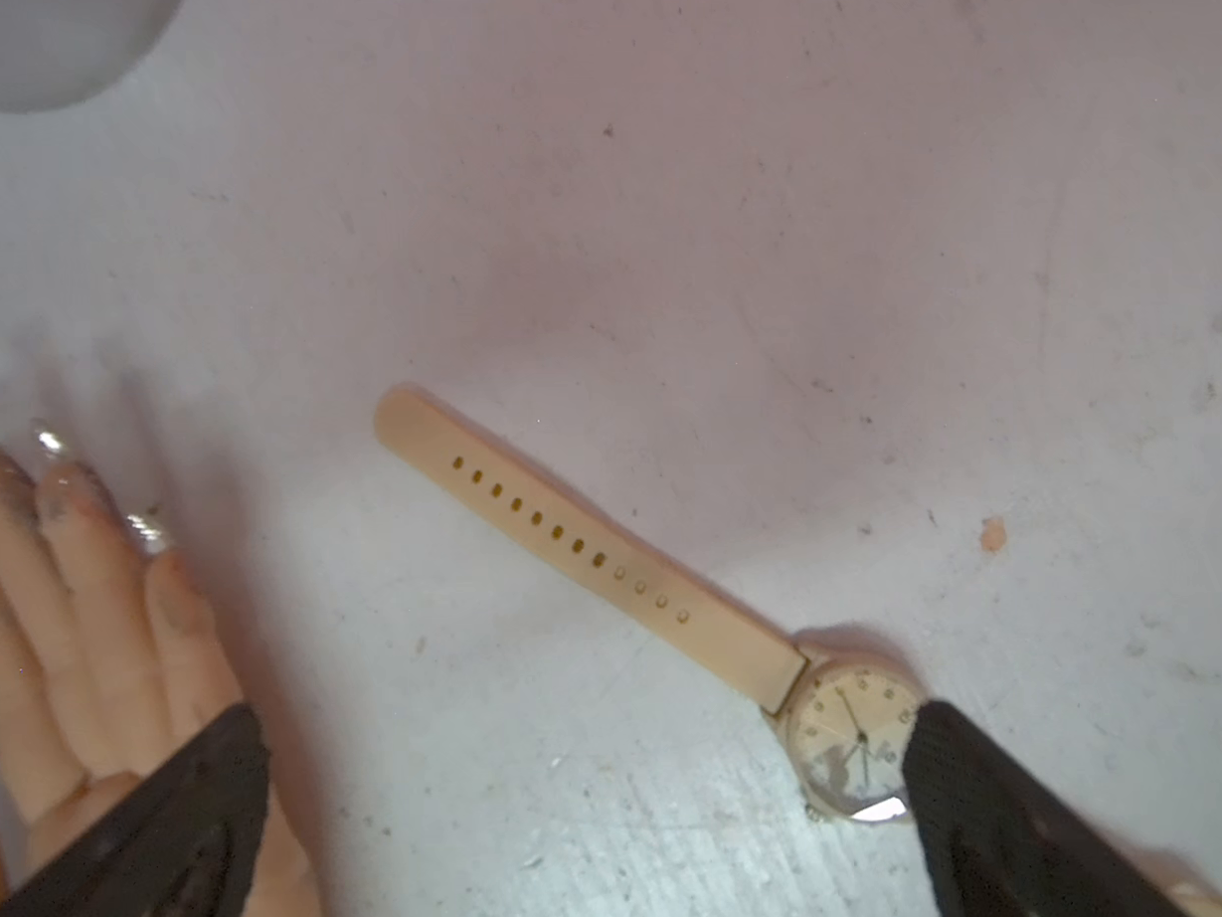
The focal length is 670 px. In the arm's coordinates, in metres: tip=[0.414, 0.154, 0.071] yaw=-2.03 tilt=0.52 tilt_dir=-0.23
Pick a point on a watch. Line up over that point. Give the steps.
Watch: pixel (585, 548)
Spot straight below the gripper: (638, 608)
Gap right in the image ≈ -0.012 m
Gap up in the image ≈ 0.013 m
Image right, in the arm's axes = (cos(yaw), sin(yaw)) = (cos(-2.03), sin(-2.03)) = (-0.443, -0.896)
Image up, in the arm's axes = (-sin(yaw), cos(yaw)) = (0.896, -0.443)
Move = gap right · image right + gap up · image up = -0.012 · (-0.443, -0.896) + 0.013 · (0.896, -0.443) = (0.017, 0.005) m
Target = tip + move = (0.414, 0.154) + (0.017, 0.005) = (0.431, 0.159) m
Distance to move = √(0.017² + 0.005²) = 0.018 m
Lined up already (within 0.02 m)? 0.018 < 0.02, so yes
